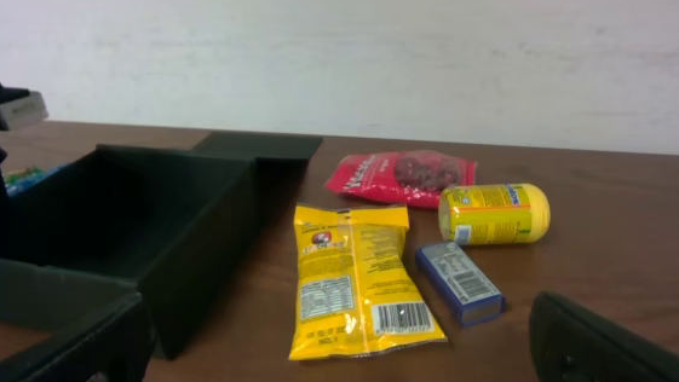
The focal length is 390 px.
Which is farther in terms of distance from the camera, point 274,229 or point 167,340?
point 274,229

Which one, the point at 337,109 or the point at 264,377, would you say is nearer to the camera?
the point at 264,377

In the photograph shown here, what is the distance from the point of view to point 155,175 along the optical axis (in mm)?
417

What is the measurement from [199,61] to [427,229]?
1.663ft

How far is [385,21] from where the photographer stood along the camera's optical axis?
571 mm

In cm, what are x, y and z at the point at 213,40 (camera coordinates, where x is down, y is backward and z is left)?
(-25.6, -65.5, 21.4)

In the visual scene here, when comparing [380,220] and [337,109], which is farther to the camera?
[337,109]

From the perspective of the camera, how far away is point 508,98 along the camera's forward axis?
575 millimetres

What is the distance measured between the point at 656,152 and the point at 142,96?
86.0 cm

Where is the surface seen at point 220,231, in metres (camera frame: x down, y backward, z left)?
(0.034, -0.331, 0.100)

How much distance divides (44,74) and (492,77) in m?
0.857

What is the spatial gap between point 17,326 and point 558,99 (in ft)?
2.194

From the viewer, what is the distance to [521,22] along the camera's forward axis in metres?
0.526

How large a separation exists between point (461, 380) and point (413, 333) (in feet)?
0.141

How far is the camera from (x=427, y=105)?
2.003ft

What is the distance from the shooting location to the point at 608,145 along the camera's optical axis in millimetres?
569

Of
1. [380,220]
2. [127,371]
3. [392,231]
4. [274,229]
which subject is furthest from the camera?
[274,229]

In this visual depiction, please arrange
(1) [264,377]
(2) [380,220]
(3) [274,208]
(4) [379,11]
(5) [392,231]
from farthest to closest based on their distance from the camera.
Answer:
(4) [379,11]
(3) [274,208]
(2) [380,220]
(5) [392,231]
(1) [264,377]

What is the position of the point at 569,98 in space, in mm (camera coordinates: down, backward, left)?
(-132, -554, -326)

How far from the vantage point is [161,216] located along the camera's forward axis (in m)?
0.437

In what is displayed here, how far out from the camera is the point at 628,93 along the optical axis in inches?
20.97

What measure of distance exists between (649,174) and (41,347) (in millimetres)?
619

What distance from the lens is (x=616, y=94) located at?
0.537m
